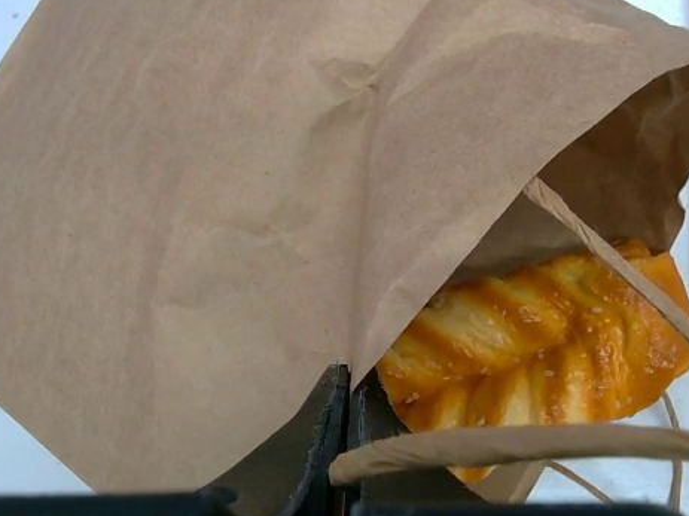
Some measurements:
Input: Guess how far the spot at <215, 324> is from the lens. Tell me briefly.
Output: The spot at <215, 324> sits 27.4 centimeters from the camera.
Input: What is the depth value of the paper bag at <206, 167>? Use a full sentence.
Output: From where the picture was taken, the paper bag at <206, 167> is about 28.2 centimeters away.
Input: Need depth of the spot at <229, 307> from the camera. Use a full sentence.
Output: Judging by eye, the spot at <229, 307> is 27.3 centimeters from the camera.
